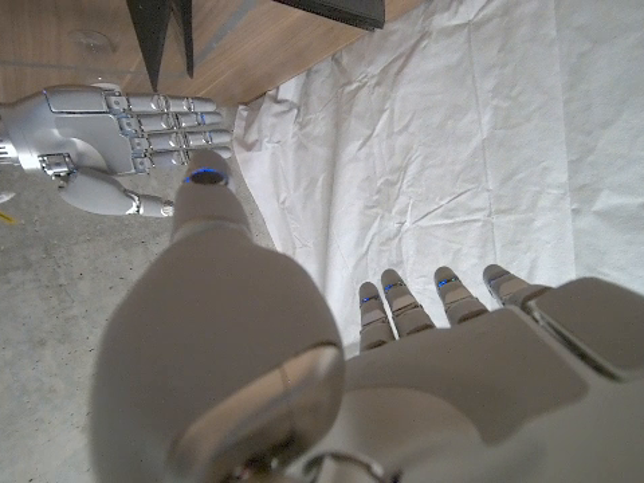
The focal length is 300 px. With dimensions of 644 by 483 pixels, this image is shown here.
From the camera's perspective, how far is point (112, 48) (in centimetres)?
51.4

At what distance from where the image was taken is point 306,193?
0.90 m

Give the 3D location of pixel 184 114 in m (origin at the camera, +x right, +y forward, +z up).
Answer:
(-0.178, 0.425, 0.153)

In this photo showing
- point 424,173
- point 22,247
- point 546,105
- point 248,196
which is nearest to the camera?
point 546,105

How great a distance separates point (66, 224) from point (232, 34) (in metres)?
0.55

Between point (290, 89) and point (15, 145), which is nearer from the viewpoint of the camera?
point (15, 145)

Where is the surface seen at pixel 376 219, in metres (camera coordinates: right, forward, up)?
(0.133, 0.701, 0.048)

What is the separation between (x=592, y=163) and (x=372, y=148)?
1.272 ft

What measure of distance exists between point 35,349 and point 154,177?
0.43m

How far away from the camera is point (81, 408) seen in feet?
2.44

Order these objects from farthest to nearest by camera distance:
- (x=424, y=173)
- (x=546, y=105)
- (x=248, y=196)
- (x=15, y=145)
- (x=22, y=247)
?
1. (x=248, y=196)
2. (x=22, y=247)
3. (x=424, y=173)
4. (x=546, y=105)
5. (x=15, y=145)

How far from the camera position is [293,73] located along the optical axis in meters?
0.75

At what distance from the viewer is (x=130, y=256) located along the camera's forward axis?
32.30 inches

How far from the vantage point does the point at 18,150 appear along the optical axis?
351 millimetres

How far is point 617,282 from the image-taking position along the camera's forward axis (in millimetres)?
387

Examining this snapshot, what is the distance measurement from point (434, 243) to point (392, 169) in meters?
0.17

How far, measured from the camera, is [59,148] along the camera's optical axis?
1.188 feet

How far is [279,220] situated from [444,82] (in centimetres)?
65.3

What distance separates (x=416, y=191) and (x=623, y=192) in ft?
1.05

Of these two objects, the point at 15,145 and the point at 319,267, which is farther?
the point at 319,267

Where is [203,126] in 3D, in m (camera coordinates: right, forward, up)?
(-0.161, 0.442, 0.145)

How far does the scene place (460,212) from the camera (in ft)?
1.79
